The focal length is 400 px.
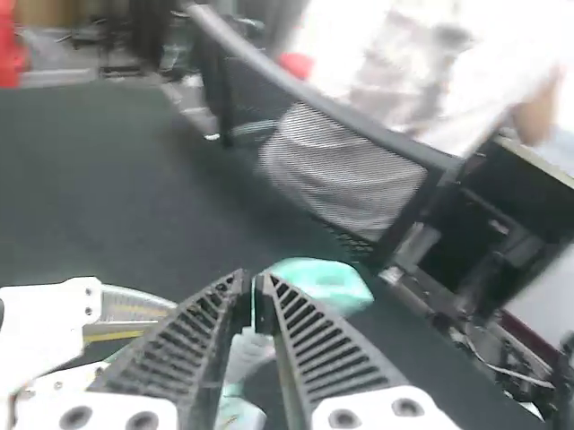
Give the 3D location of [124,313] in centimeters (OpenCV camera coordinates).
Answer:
(-9.0, 5.1, 20.9)

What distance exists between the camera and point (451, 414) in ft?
1.364

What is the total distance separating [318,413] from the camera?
77 millimetres

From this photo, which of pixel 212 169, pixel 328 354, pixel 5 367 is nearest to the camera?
pixel 328 354

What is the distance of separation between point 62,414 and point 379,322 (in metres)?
0.429

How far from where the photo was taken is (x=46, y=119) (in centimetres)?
51.3

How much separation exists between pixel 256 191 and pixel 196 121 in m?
0.165

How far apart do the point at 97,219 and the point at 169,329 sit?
0.380 metres

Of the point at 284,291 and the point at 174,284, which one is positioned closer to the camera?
the point at 284,291

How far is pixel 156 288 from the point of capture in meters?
0.402

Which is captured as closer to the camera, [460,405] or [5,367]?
[5,367]

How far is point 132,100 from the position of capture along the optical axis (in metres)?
0.600

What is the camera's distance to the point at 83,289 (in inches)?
7.44

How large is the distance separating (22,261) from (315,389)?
1.277 ft

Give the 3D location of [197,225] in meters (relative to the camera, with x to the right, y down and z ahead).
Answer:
(-0.120, 0.012, 0.475)

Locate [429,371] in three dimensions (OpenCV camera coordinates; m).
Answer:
(0.141, 0.170, 0.443)

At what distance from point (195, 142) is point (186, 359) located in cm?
52.0

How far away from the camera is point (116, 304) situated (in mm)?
206

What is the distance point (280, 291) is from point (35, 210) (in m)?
0.395

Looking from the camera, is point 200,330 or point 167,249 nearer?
point 200,330

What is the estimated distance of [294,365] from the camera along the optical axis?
9.3 centimetres

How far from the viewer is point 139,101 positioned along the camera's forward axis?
60.4 cm

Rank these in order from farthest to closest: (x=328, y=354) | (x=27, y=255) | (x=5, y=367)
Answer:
(x=27, y=255)
(x=5, y=367)
(x=328, y=354)
